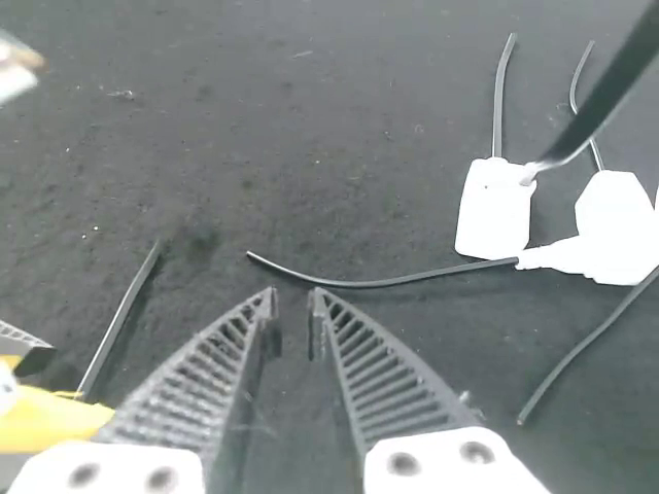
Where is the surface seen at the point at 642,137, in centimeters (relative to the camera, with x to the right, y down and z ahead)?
(17.5, -5.7, 25.7)

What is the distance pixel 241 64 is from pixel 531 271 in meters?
0.219

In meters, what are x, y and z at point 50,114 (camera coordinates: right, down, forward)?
(-0.167, -0.077, 0.287)

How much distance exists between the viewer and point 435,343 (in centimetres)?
19.8

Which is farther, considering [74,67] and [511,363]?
[74,67]

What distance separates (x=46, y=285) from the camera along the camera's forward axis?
8.67 inches

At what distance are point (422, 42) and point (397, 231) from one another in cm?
15.4

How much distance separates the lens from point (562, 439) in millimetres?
176

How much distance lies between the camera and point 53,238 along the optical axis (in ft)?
0.771

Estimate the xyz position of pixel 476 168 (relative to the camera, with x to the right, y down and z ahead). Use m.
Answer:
(0.080, -0.038, 0.246)

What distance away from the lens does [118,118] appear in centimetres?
28.3

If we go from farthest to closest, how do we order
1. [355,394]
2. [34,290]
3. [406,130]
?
[406,130] → [34,290] → [355,394]

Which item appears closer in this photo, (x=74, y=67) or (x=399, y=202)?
(x=399, y=202)

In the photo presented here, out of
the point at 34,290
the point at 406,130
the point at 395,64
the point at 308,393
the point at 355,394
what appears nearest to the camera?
the point at 355,394

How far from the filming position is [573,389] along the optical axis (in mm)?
186

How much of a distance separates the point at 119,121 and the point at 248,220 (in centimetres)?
11.3

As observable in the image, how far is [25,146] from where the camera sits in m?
0.272

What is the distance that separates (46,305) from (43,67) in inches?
7.41

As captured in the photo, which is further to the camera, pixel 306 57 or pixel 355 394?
pixel 306 57

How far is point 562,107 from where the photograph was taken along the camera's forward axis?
272 millimetres

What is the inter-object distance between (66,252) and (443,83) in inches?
9.13

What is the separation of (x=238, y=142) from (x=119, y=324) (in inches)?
4.67

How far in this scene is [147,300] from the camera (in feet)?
0.702
